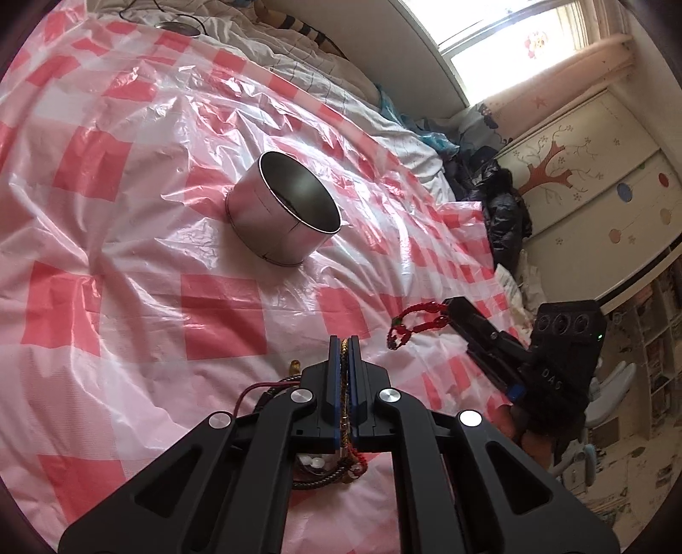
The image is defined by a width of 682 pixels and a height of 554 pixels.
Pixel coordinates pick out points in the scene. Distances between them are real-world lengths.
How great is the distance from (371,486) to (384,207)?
1.442ft

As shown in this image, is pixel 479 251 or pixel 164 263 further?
pixel 479 251

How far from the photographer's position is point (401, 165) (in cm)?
65.8

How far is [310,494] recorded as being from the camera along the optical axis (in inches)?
5.17

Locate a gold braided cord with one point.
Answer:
(343,358)

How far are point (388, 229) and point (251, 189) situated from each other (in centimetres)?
27.6

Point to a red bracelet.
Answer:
(415,322)

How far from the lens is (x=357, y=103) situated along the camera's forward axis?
638mm

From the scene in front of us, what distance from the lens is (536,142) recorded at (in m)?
1.277

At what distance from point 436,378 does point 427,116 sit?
1.361m

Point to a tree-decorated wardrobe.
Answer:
(597, 171)

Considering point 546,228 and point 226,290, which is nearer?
point 226,290

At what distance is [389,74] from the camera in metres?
0.900

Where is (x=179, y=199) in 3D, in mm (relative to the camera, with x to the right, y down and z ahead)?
(-118, -58, 163)

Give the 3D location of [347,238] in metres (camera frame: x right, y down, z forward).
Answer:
(0.010, -0.048, 0.317)

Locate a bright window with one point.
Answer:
(511, 38)

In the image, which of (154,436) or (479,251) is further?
(479,251)

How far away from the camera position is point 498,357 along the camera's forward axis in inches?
6.21

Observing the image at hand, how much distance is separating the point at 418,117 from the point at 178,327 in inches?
57.34

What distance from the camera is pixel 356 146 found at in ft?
1.668

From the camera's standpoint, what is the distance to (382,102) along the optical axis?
33.95 inches
